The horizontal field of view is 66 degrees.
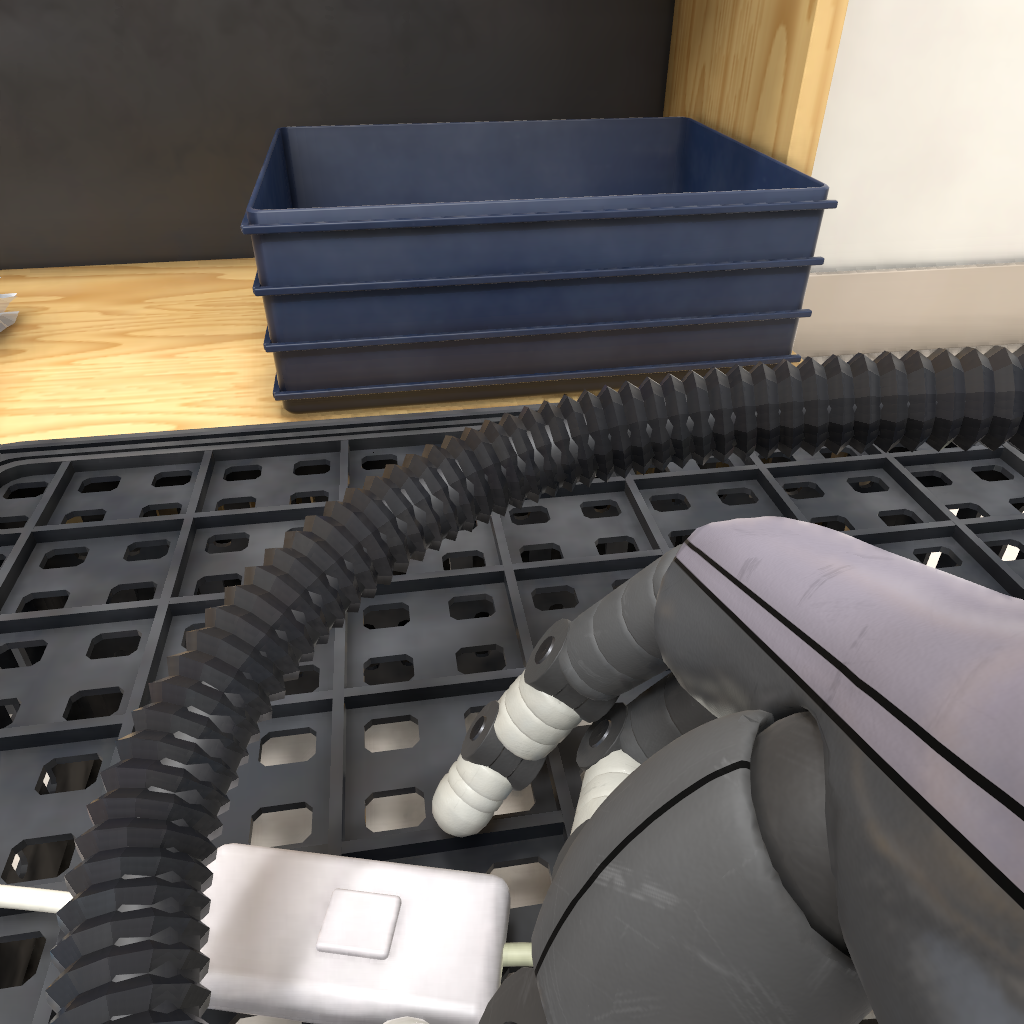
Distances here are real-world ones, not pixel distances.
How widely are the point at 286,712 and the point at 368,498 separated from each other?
9.8cm

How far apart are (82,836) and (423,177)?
0.552 metres

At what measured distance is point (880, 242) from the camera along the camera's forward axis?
777mm

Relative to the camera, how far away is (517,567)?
0.258m

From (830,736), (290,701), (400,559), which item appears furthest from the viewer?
(290,701)

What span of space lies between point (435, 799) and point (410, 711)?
4.6 cm

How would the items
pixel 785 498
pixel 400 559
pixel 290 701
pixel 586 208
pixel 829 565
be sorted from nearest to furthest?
pixel 829 565 < pixel 400 559 < pixel 290 701 < pixel 785 498 < pixel 586 208

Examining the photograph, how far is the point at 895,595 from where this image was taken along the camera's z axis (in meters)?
0.078

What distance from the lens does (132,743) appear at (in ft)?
0.375

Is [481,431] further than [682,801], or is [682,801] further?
[481,431]

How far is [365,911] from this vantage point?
15.2cm

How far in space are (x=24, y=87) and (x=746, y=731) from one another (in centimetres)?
69.4

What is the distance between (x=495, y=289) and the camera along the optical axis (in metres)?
0.411

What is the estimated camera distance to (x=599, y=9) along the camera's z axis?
0.595 meters

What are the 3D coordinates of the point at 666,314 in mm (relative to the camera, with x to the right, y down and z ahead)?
(86, -110, 436)

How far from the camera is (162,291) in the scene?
591mm

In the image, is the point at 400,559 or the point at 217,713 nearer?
the point at 217,713

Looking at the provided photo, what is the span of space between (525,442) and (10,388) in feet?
1.423

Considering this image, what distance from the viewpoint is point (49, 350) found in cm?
50.4

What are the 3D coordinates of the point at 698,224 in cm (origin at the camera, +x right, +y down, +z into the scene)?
(9.7, -15.0, 40.9)

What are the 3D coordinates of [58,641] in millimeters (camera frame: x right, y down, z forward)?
(-137, 39, 236)

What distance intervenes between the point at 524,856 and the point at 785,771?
0.408ft

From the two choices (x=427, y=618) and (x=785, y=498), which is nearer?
(x=427, y=618)
